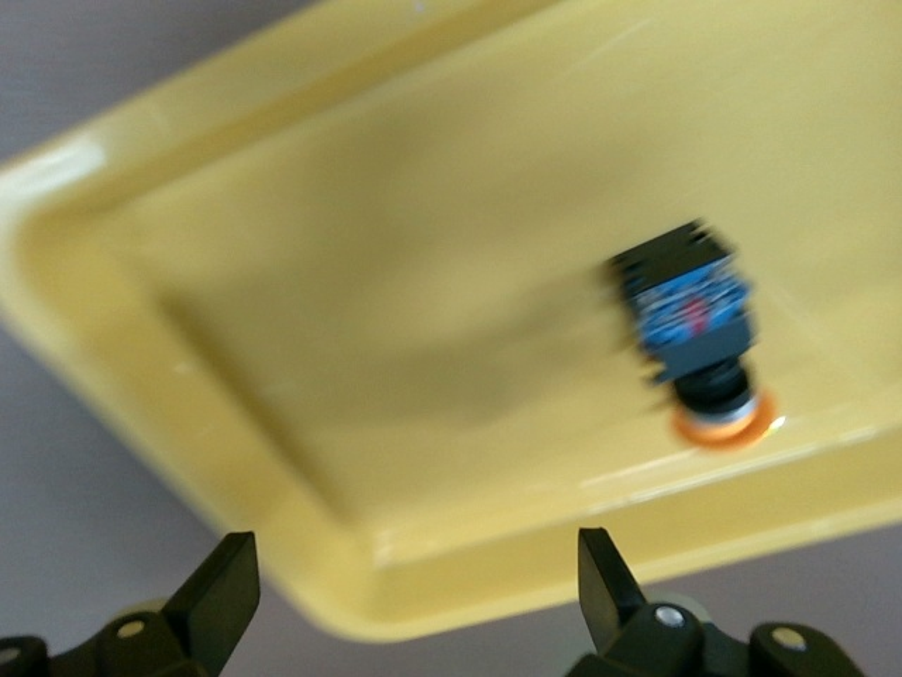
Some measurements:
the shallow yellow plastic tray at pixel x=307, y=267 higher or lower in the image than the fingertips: higher
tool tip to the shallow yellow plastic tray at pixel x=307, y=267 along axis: 4.0 cm
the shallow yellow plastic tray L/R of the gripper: left
